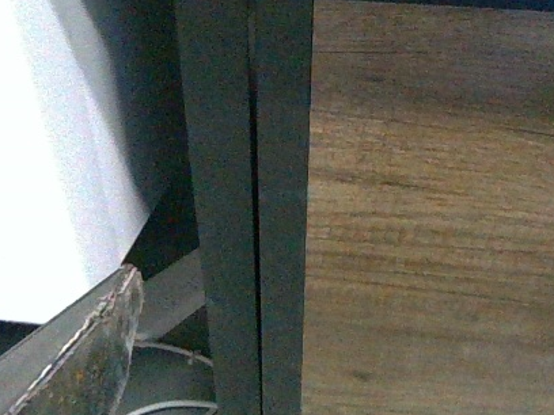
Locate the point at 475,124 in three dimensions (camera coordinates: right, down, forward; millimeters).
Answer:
(106, -44, 279)

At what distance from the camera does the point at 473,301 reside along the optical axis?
355mm

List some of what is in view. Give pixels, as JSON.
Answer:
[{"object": "black upright post", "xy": [208, 155]}]

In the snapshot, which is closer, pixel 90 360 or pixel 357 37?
pixel 90 360

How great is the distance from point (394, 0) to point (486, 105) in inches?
3.12

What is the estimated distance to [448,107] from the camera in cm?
27.5

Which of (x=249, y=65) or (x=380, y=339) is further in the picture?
(x=380, y=339)

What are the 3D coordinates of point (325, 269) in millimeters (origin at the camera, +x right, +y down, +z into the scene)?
(31, 39, 351)

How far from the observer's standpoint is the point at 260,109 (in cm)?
27.9

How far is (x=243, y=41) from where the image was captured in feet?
0.841

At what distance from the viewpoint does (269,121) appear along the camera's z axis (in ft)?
0.931

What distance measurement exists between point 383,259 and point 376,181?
60 mm

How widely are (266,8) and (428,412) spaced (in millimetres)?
340

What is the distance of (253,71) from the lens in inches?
10.85

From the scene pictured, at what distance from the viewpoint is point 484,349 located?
1.247 ft

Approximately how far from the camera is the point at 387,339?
38.7cm

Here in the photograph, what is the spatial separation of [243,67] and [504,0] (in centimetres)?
12.3

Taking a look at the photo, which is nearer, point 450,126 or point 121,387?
point 121,387
